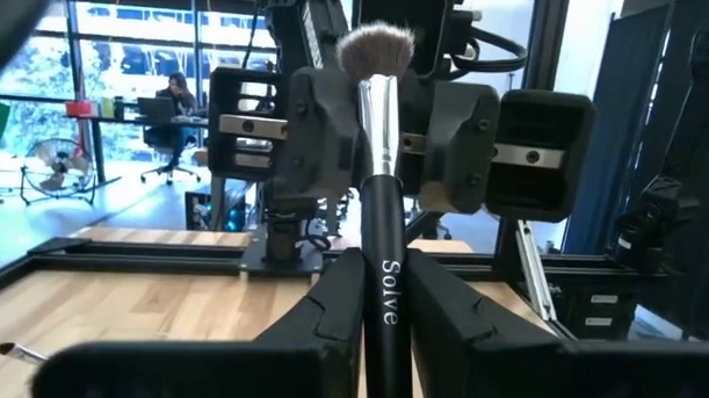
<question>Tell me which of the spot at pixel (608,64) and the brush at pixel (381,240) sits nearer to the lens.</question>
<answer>The brush at pixel (381,240)</answer>
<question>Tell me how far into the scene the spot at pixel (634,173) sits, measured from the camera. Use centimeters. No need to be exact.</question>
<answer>221cm</answer>
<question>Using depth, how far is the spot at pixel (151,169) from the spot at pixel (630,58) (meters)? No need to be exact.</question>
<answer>4.28m</answer>
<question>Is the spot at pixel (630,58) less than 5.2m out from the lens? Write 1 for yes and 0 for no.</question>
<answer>1</answer>
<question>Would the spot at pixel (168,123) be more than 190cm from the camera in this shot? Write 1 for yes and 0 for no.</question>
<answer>1</answer>
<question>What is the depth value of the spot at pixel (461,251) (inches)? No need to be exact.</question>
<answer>27in</answer>
